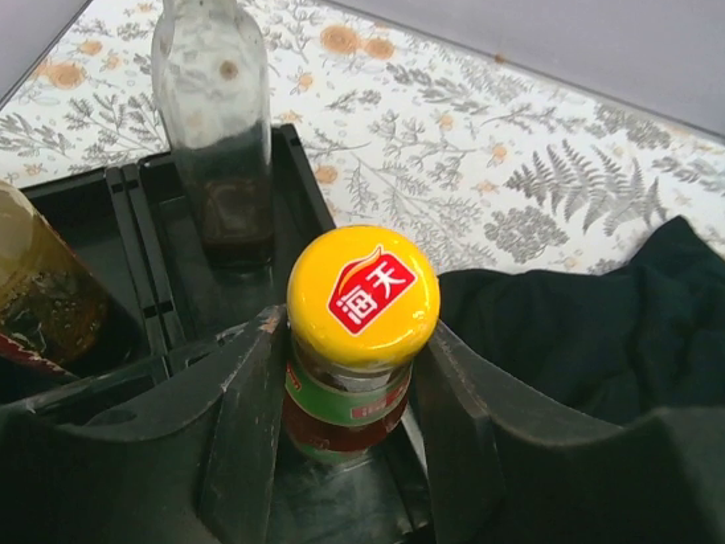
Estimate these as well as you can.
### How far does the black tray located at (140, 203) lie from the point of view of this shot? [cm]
32.7 cm

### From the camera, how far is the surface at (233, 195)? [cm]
30.2 cm

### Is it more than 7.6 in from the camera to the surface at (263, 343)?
No

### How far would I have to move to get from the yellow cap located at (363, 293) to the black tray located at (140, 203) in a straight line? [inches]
10.5 in

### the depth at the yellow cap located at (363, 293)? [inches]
4.2 in

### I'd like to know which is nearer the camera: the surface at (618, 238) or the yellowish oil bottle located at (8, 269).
The yellowish oil bottle located at (8, 269)

